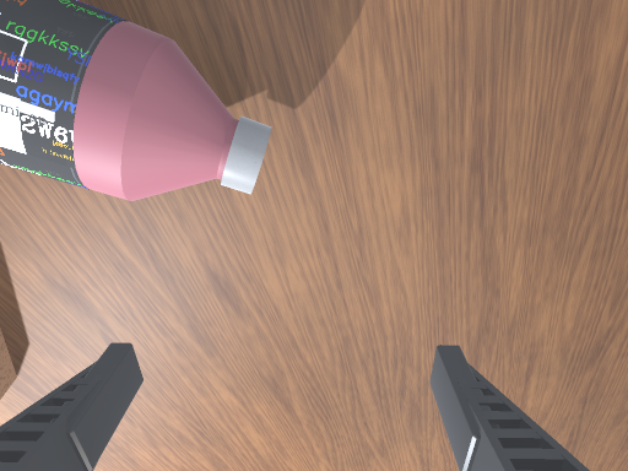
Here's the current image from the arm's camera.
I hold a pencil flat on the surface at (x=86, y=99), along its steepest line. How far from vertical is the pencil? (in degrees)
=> 68°
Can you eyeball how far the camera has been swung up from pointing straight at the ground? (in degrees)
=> 33°
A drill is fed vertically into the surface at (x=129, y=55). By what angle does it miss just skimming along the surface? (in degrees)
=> 36°
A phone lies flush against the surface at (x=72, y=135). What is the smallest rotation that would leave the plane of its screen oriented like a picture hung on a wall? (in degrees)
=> 88°
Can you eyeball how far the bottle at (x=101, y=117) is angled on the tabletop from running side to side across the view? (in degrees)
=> 22°
